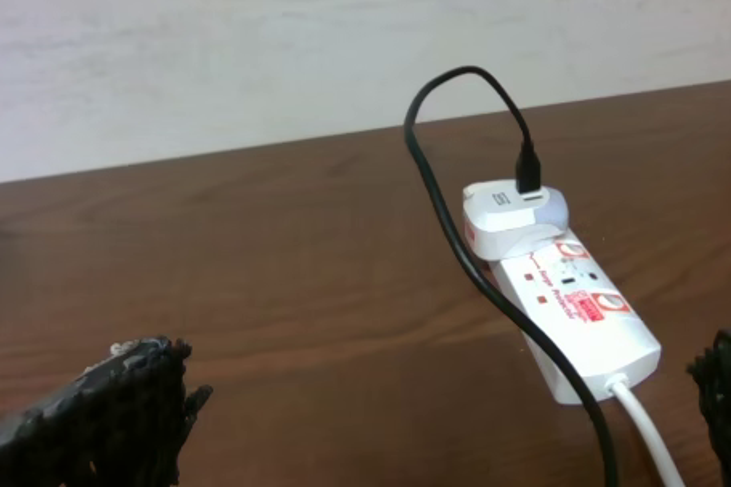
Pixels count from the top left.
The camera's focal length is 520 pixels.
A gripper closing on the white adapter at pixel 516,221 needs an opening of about 6.9 cm.
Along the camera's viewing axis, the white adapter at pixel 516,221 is 33.8 cm out.
